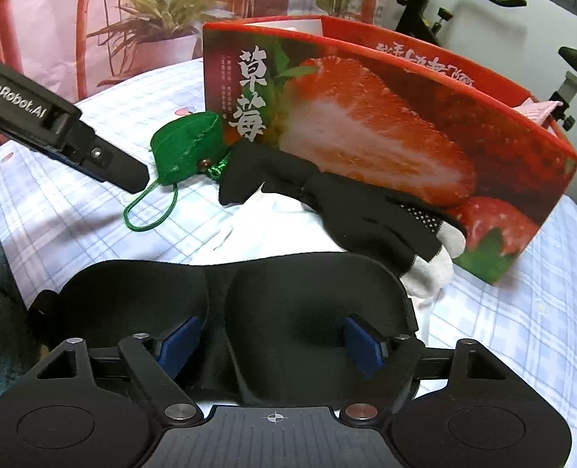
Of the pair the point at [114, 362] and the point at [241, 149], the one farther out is the point at [241, 149].
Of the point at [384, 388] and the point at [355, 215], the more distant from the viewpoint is the point at [355, 215].
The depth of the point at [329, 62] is 0.185 m.
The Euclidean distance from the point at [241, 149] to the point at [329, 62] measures 0.101 m.
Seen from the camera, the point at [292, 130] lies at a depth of 0.237 m.
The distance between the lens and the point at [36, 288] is 0.163 m.
